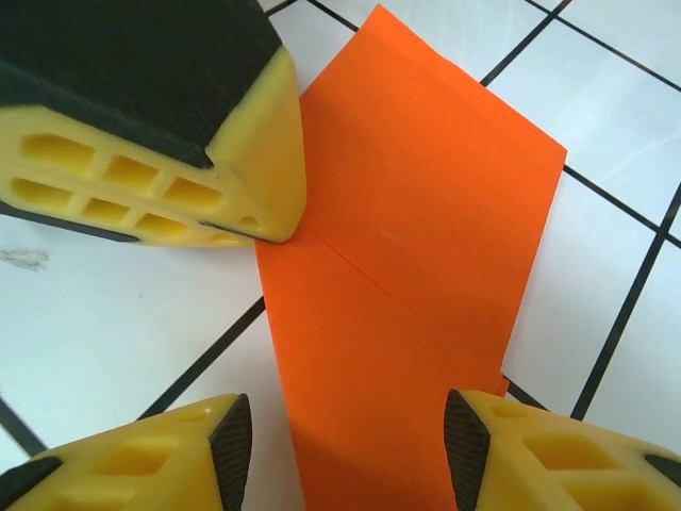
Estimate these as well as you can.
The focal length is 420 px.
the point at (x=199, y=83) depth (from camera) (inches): 2.7
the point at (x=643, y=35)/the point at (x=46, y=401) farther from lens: point at (x=643, y=35)
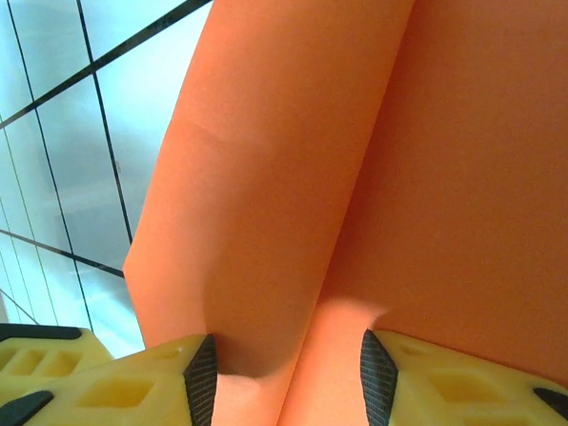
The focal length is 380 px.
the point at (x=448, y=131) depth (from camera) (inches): 2.7
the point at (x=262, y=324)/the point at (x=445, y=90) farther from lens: point at (x=262, y=324)
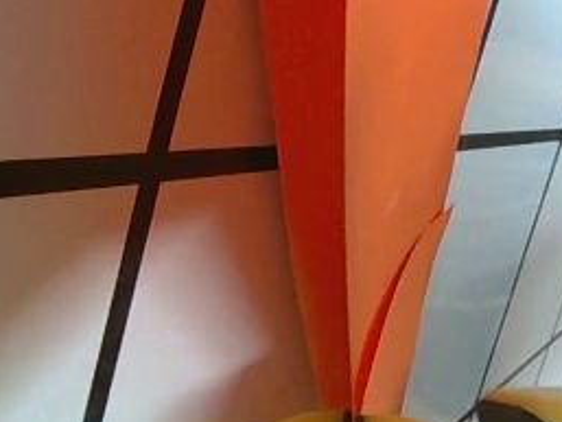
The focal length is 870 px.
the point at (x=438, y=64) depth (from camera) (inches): 5.4
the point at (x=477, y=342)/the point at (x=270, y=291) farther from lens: point at (x=477, y=342)
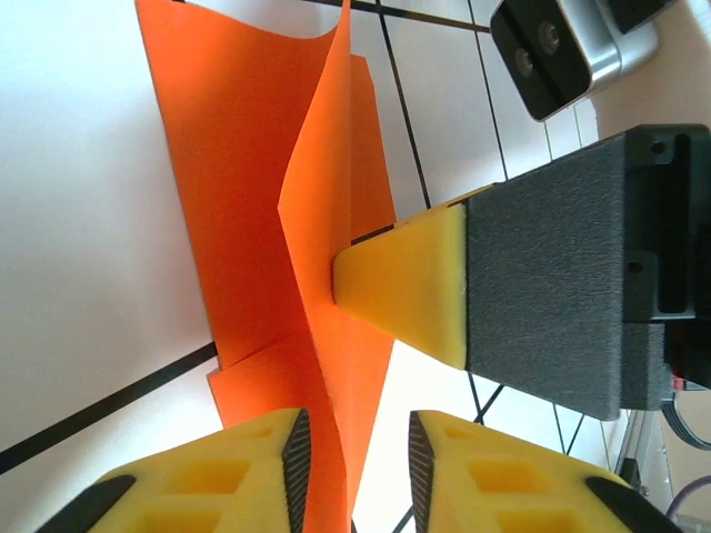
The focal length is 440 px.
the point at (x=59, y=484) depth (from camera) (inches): 3.6
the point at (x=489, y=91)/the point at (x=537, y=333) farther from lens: point at (x=489, y=91)
